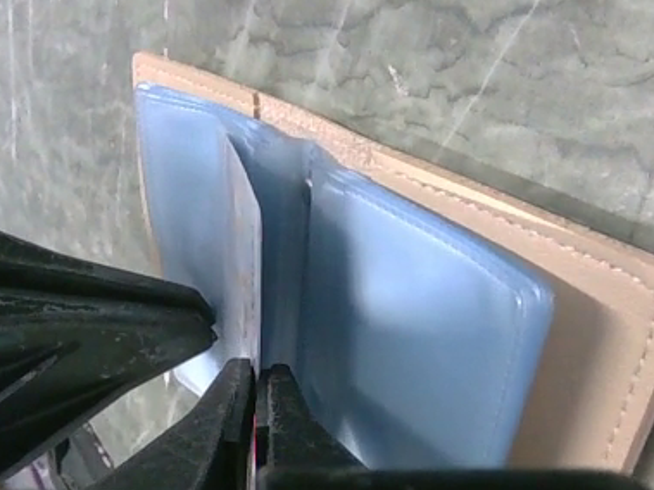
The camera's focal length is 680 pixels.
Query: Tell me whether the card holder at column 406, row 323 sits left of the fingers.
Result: no
